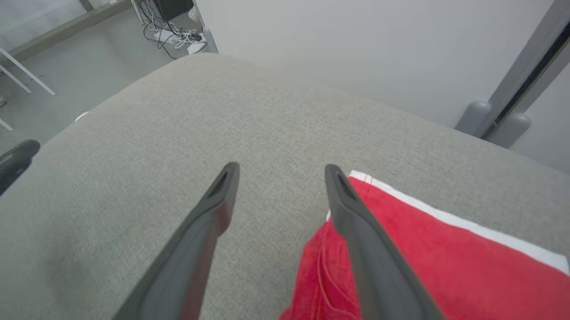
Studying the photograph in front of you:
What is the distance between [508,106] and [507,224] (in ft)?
1.249

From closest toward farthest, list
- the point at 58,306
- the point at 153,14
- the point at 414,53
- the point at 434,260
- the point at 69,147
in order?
the point at 434,260
the point at 58,306
the point at 69,147
the point at 414,53
the point at 153,14

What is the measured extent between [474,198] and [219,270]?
240 millimetres

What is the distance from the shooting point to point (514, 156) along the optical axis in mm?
234

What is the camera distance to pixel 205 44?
1435mm

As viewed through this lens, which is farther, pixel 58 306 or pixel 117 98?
pixel 117 98

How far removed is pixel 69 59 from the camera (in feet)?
6.141

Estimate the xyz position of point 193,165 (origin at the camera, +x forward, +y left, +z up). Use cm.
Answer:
(26.4, 11.1, -1.0)

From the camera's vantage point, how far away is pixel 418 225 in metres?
0.180

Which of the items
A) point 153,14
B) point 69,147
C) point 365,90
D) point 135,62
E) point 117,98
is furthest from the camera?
point 153,14

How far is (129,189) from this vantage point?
0.846 ft

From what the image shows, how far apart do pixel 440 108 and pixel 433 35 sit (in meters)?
0.164

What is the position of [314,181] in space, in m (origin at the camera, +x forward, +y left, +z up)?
(0.227, -0.032, -0.026)

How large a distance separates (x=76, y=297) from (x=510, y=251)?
0.380 meters

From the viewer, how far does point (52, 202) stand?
0.876ft

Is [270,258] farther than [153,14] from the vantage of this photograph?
No

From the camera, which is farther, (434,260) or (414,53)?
(414,53)

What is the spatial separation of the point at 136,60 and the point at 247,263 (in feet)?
6.377

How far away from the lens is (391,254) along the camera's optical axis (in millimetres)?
63

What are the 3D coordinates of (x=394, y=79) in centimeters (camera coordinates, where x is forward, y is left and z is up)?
(52.4, -26.8, 18.8)

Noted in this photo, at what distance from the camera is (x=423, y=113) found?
1.737 feet

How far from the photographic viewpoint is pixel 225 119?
12.36 inches

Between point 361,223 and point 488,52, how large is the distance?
498mm
